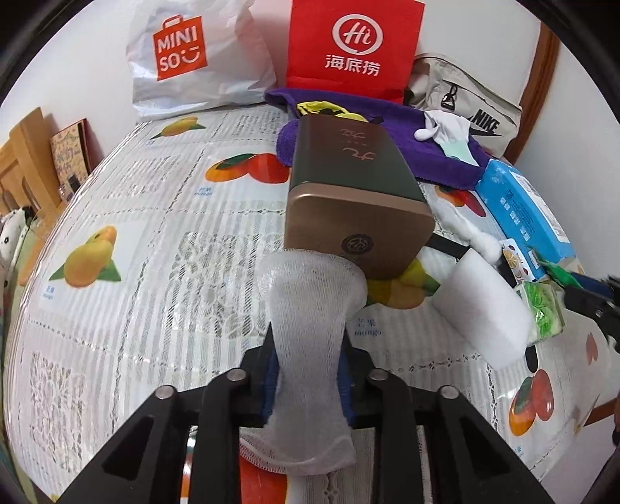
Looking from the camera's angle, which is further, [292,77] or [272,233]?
[292,77]

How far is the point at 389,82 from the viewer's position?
31.9 cm

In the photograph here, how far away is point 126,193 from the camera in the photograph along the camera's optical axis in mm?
182

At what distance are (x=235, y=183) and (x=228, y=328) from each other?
134mm

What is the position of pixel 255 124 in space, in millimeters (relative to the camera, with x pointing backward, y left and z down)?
(-279, 69, -199)

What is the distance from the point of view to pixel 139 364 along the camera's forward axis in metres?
0.105

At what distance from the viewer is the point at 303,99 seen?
30.6cm

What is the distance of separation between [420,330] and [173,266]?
0.170 meters

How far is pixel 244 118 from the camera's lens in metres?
0.291

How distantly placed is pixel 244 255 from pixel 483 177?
1.019 feet

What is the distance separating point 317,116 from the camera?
0.545 feet

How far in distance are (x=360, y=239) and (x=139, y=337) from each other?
0.142 metres

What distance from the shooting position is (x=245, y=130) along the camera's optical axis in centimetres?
26.6

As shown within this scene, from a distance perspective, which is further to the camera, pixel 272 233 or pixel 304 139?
pixel 272 233

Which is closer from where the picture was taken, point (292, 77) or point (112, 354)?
point (112, 354)

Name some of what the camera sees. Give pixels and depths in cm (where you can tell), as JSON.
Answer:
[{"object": "white foam mesh sleeve", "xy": [310, 310]}, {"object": "white Miniso bag", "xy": [194, 58]}, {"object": "fruit-print tablecloth", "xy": [136, 233], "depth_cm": 15.6}]

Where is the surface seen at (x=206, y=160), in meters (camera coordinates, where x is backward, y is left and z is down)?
(-0.219, 0.105, -0.115)

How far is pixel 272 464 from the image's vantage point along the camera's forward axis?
8.0 centimetres
